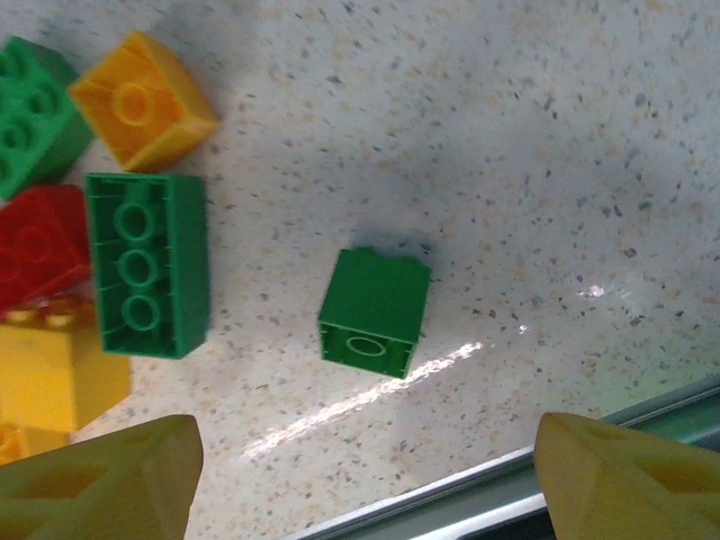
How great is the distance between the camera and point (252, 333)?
17.2 cm

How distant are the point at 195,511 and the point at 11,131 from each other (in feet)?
0.543

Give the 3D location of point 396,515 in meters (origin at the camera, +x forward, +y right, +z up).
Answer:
(0.180, 0.014, -0.099)

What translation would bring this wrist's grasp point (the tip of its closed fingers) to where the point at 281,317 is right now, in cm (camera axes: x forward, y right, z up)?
(7.6, -3.2, 1.8)

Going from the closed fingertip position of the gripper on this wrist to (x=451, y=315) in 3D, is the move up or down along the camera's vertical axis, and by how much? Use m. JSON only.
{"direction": "up", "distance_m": 0.020}

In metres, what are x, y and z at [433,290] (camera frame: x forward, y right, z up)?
(0.157, 0.026, -0.006)

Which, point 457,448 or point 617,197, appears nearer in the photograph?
point 617,197

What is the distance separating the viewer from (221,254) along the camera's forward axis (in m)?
0.168

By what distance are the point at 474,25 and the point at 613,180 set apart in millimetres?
67

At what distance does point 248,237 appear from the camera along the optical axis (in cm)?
16.5

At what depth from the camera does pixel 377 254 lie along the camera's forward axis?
158 mm

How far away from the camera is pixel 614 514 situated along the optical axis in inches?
2.61

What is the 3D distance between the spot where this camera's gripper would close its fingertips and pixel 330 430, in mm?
86

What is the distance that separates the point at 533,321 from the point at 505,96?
0.250 ft

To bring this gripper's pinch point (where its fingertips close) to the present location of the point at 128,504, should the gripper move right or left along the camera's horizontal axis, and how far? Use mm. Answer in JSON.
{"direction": "left", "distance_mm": 37}

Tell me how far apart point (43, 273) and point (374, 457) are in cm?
14.1

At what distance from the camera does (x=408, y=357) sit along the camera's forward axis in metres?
0.139

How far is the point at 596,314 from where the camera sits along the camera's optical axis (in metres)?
0.150

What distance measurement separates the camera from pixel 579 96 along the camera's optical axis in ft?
0.453

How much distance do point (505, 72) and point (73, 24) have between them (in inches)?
6.13

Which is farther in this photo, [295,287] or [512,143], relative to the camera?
[295,287]

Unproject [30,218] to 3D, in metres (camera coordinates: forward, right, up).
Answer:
(0.155, -0.117, 0.020)

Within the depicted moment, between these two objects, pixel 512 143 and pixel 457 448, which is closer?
pixel 512 143

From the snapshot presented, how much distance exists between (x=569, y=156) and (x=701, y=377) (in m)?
0.088

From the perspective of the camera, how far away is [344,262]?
14.6 centimetres
